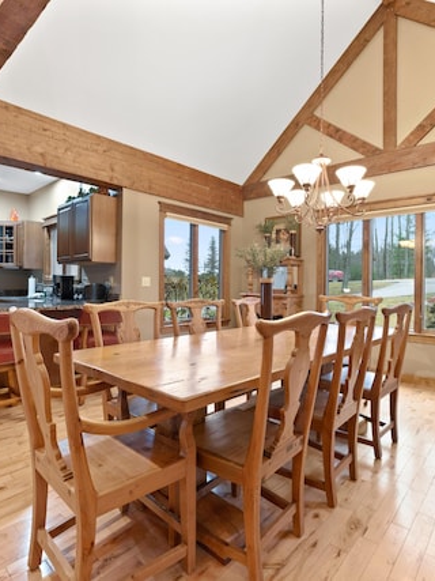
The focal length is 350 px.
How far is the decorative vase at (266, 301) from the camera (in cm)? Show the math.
Endpoints: (266, 277), (266, 319)
Physical size ≈ 34.5 cm
Size in pixels = 319 - 277 = 42 px
Depth = focal length × physical size / size in pixels = 350 × 34.5 / 42 = 287.5 cm
